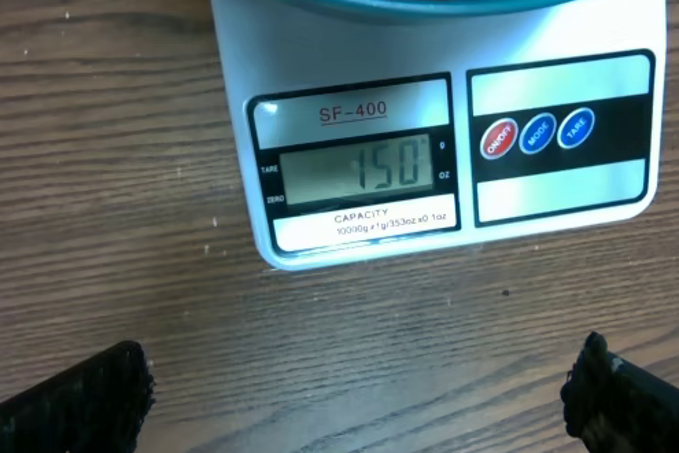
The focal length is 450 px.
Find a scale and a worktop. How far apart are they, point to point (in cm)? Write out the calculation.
Scale: pixel (460, 142), depth ~ 15.5 cm
Worktop: pixel (65, 169), depth ~ 16.1 cm
Gap in the image plane ~ 14.3 cm
Depth gap = 16.1 - 15.5 = 0.6 cm
Distance = sqrt(gap in the image plane**2 + depth gap**2) = sqrt(14.3**2 + 0.6**2) = 14.3 cm
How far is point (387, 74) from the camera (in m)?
0.146
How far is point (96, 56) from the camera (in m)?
0.157
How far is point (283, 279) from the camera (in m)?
0.174
